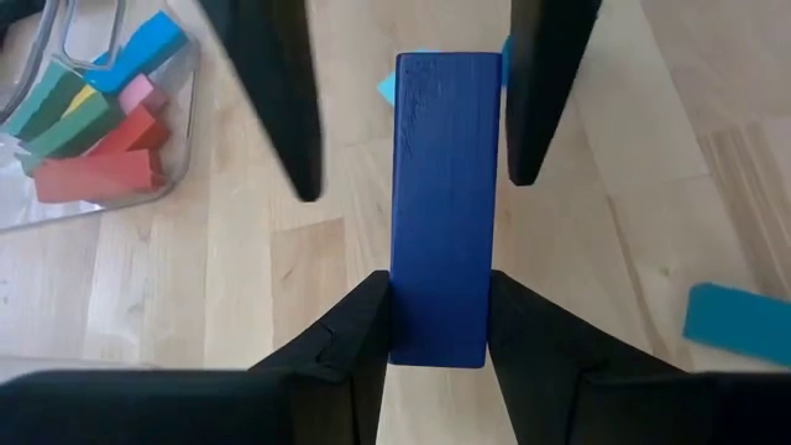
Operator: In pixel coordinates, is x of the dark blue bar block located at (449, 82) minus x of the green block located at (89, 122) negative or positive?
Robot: Positive.
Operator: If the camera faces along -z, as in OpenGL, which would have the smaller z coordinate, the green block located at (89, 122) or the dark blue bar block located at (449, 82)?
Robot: The green block.
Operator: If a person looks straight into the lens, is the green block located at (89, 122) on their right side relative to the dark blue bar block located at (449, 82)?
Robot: Yes.
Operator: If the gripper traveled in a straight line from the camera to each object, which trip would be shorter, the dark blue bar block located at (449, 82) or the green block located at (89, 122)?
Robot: The dark blue bar block.
